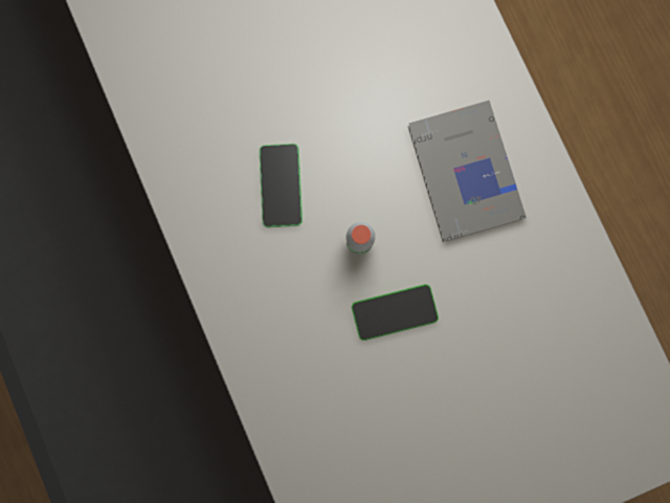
Operator: Does the gap between the lens and the phone at (281, 186) exceed 170 centimeters? Answer in JSON.
Robot: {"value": false}
Operator: The book at (466, 171): more than 67 centimeters from the lens or not? Answer in JSON.
Robot: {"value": true}
Operator: At what distance from the camera does the bottle at (360, 238) appear? (Unit: centimetres) Answer in JSON.
Robot: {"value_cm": 82.2}
Operator: Q: distance between the bottle at (360, 238) and the book at (466, 171)? (Unit: centimetres) Answer in JSON.
Robot: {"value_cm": 25.8}
Operator: How far away does the spot at (277, 222) sit from the point where this was shot? (Unit: centimetres) Answer in JSON.
Robot: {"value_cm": 94.6}
